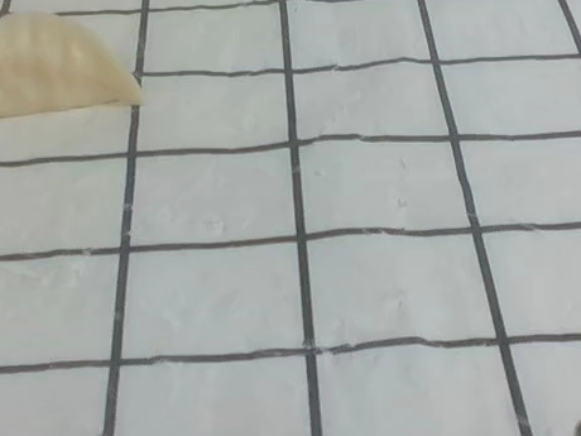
Which of the surface at (566, 196) or the surface at (533, 358) is the shorter distance from the camera?
The surface at (533, 358).

Find the real distance, not the image one, between the surface at (437, 375) and the surface at (533, 358). Measure in inches. A rough figure will do.
1 in.

Distance of the surface at (437, 375) from the lens, in inches? A rough figure will do.
11 in.

